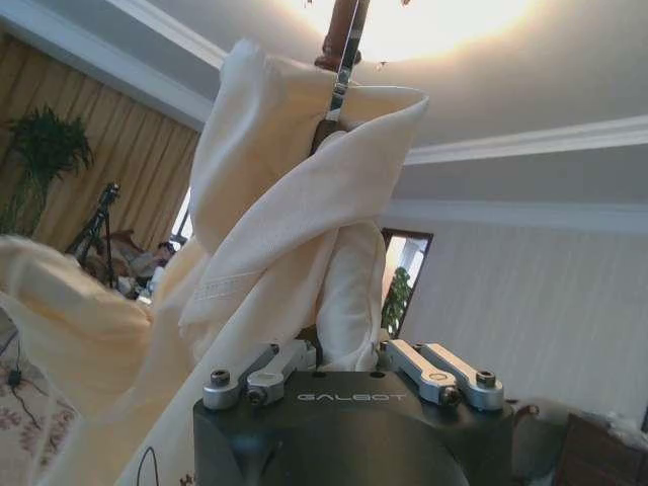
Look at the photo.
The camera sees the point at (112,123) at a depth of 168.1in.
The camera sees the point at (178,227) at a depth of 184.9in.
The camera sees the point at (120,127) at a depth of 170.0in.
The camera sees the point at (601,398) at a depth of 110.9in.
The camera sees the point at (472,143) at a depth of 127.8in.
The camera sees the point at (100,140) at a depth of 165.9in.
